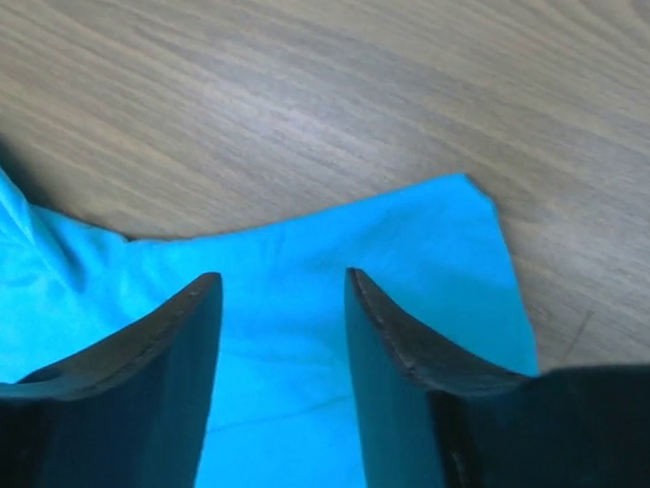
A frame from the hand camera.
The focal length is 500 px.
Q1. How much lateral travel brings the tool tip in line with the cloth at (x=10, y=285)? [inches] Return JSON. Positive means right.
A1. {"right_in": -6.0}

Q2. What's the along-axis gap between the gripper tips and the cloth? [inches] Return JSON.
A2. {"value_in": 2.5}

